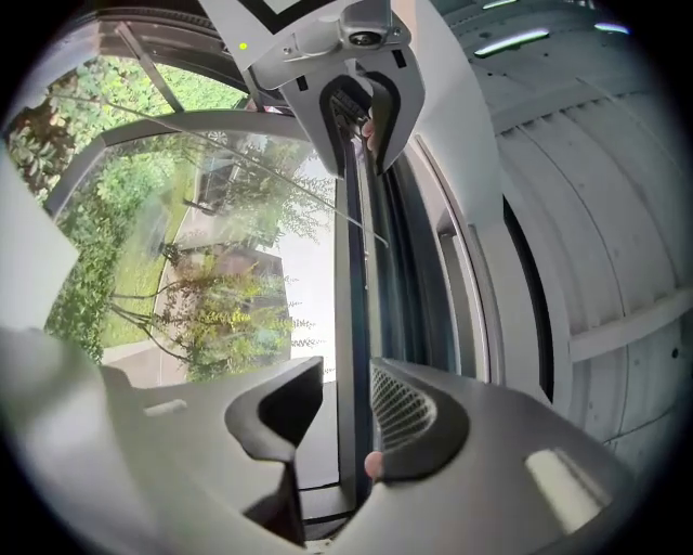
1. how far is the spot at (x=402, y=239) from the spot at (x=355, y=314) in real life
0.098 m.
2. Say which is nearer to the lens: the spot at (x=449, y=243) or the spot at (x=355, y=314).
The spot at (x=355, y=314).
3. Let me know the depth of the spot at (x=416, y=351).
0.135 m.
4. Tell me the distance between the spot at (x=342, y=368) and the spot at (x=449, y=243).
0.861 m.
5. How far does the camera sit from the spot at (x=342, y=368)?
0.175 m.
